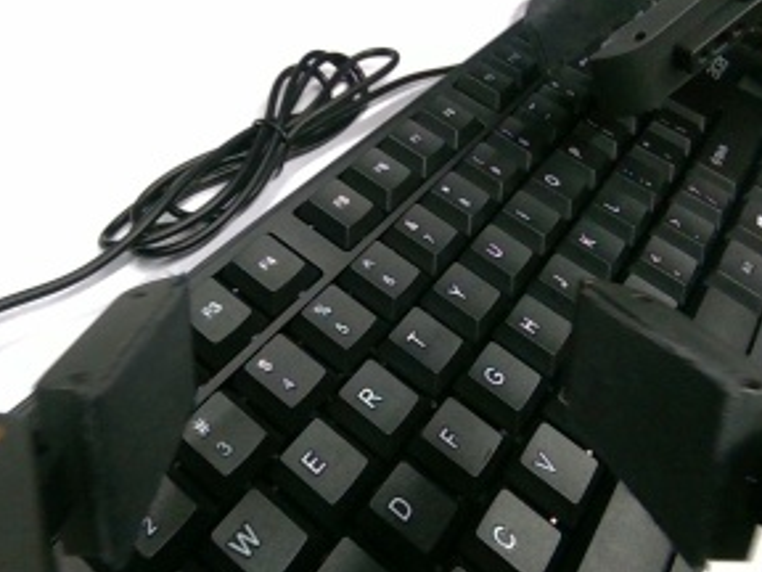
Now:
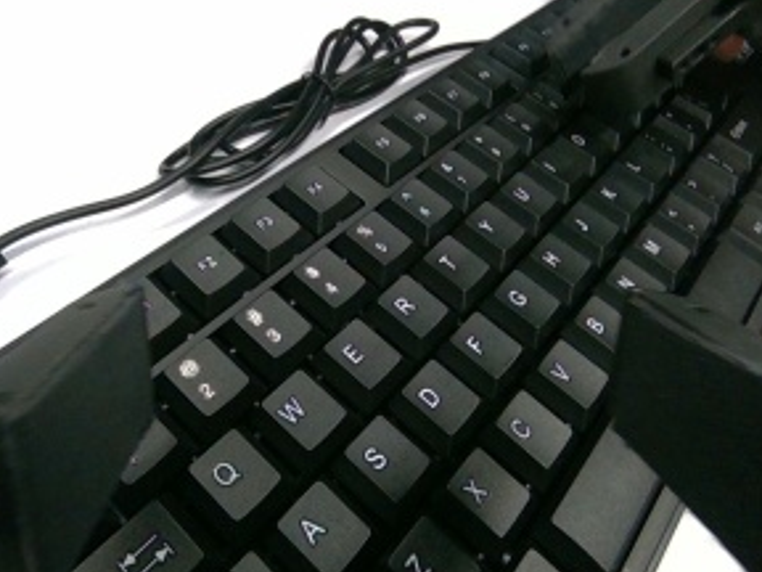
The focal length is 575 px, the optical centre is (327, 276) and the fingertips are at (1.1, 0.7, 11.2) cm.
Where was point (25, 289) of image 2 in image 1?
out of view
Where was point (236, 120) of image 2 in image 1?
[186, 176]
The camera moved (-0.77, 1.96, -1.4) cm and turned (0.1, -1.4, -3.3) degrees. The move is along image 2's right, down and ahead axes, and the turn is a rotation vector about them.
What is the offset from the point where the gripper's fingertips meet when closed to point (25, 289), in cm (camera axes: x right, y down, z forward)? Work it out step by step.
Match in image 1: out of view, so can't triangulate
Estimated depth ~ 14.9 cm
Right of the camera = (x - centre x) * depth / focal length = (25 - 327) * 14.9 / 575 = -7.8 cm
Down from the camera = (y - centre y) * depth / focal length = (289 - 276) * 14.9 / 575 = 0.3 cm
Offset = (right, down, depth) - fingertips = (-7.8, 0.3, 14.9) - (1.1, 0.7, 11.2) = (-8.9, -0.4, 3.7) cm
Between the fingers? no
